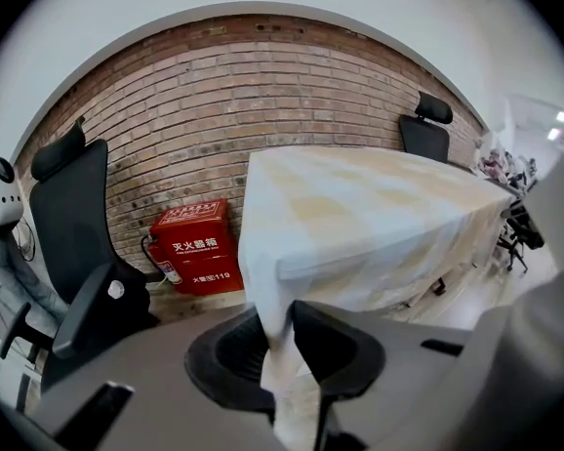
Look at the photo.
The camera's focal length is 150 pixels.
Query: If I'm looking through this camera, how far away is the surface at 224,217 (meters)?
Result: The depth is 0.665 meters.
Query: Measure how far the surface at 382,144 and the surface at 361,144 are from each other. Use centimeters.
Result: Around 18.8 centimeters.
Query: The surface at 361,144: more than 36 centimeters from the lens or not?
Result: yes
